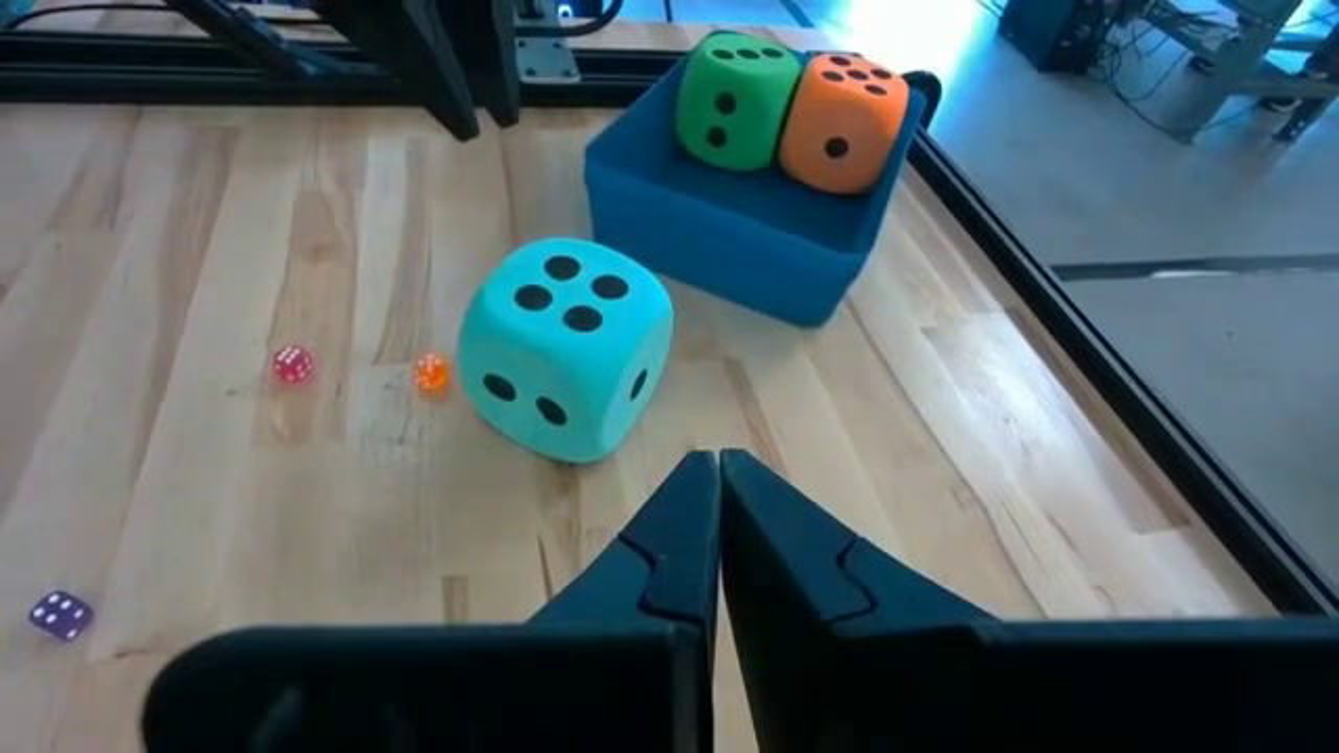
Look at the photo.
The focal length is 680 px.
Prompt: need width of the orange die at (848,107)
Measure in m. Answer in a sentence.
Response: It measures about 0.078 m.

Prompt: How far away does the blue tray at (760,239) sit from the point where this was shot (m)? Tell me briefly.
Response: 0.392 m or so.

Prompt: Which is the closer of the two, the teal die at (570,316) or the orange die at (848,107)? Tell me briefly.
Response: The teal die, by the look of it.

